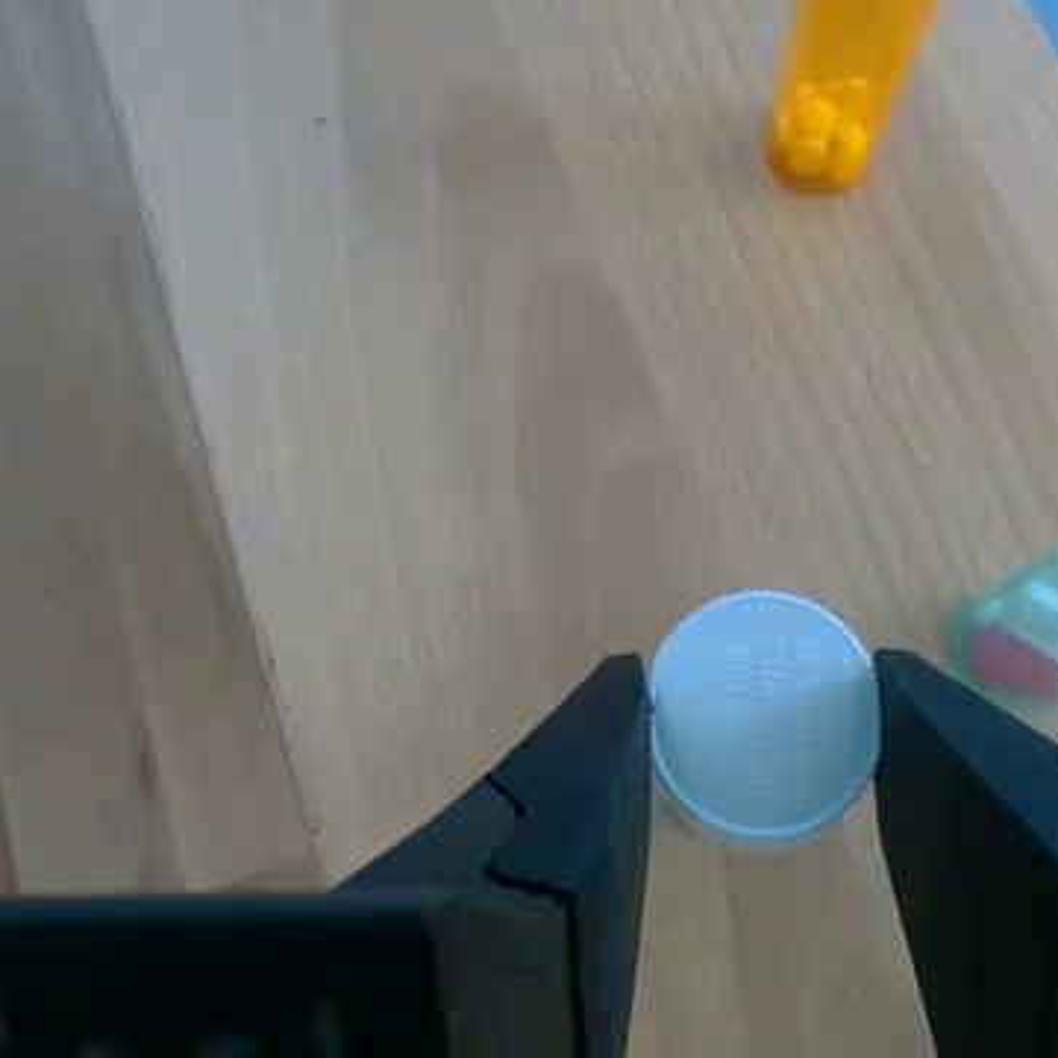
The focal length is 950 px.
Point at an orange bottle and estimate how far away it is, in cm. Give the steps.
Pixel: (827, 69)
Edges: (785, 76), (891, 101)
Size in pixels = √((891 - 785)² + (101 - 76)²) = 109 px
True size ≈ 2.1 cm
Depth = focal length · true size / size in pixels = 950 · 2.1 / 109 = 18.3 cm
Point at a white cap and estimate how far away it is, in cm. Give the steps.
Pixel: (762, 680)
Edges: (764, 592), (764, 844)
Size in pixels = 844 - 592 = 252 px
True size ≈ 2.6 cm
Depth = focal length · true size / size in pixels = 950 · 2.6 / 252 = 9.8 cm
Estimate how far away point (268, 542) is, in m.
0.16
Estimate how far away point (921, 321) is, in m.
0.19
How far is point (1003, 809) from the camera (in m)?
0.07
